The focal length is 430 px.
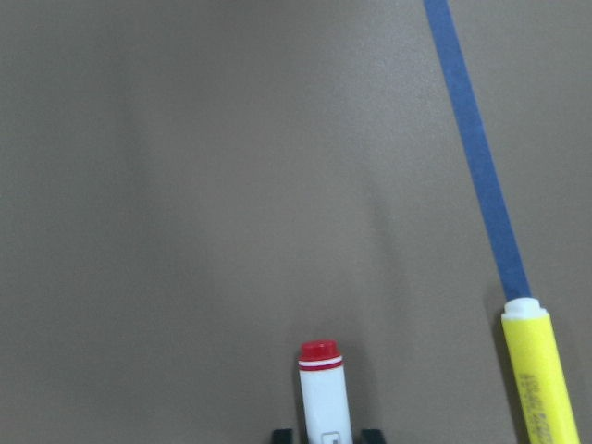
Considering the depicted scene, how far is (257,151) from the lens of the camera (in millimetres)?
173

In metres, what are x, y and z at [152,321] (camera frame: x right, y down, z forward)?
(-0.055, 0.037, 0.164)

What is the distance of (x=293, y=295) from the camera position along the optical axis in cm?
16.5

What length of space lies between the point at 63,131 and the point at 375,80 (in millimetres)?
130

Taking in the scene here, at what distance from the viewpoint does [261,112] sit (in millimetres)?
176

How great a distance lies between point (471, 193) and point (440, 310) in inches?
1.86

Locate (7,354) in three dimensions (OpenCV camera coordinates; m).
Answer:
(-0.110, 0.050, 0.163)

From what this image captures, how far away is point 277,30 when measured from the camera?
0.593ft

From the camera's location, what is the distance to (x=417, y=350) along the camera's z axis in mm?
161

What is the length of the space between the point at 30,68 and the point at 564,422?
244 mm

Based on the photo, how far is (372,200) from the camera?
0.170 meters

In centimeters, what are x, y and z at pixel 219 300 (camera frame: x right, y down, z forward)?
(-2.9, 2.9, 16.5)

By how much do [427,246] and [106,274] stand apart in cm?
12.5

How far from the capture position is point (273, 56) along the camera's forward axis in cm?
17.9

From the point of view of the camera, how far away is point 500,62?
0.580 ft

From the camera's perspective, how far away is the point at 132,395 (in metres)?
0.160

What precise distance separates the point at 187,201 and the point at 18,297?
0.075 metres

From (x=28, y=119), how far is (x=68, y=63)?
2.9cm
